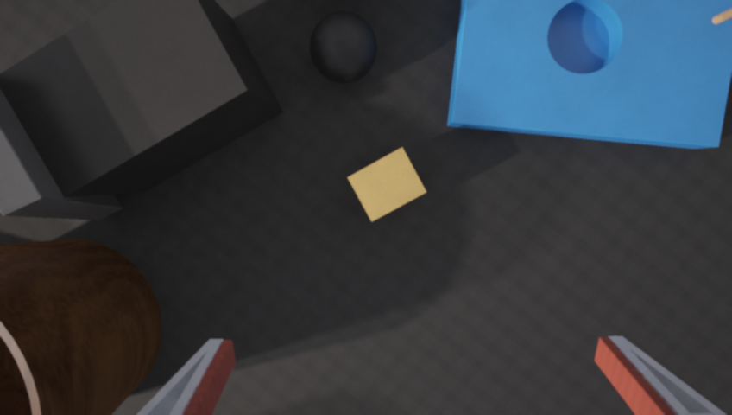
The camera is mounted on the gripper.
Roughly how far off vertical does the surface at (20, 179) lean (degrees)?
74 degrees.
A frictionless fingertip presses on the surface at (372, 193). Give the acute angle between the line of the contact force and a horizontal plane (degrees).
90 degrees.
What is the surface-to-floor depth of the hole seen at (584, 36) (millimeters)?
13mm.
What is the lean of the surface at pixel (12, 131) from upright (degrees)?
16 degrees.
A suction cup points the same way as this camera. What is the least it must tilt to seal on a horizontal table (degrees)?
6 degrees.
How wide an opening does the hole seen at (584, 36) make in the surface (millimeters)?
42mm.
